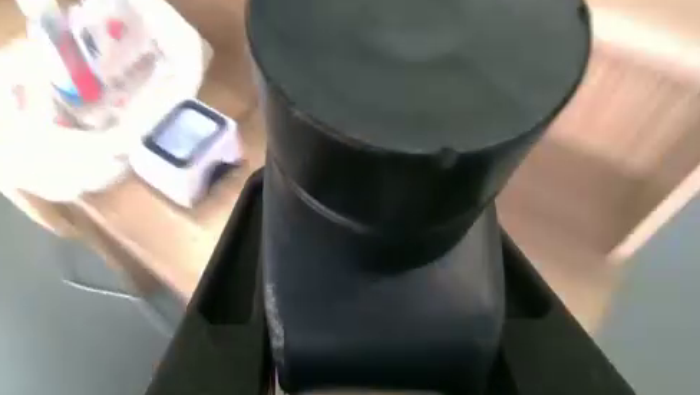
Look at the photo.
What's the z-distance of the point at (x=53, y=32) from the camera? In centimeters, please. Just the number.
54
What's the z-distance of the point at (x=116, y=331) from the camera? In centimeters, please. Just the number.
114
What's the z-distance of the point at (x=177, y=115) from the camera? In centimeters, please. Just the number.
59
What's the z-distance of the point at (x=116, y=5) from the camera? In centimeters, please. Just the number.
69
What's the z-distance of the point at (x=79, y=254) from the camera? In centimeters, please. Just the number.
126
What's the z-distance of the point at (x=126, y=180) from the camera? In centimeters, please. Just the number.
59
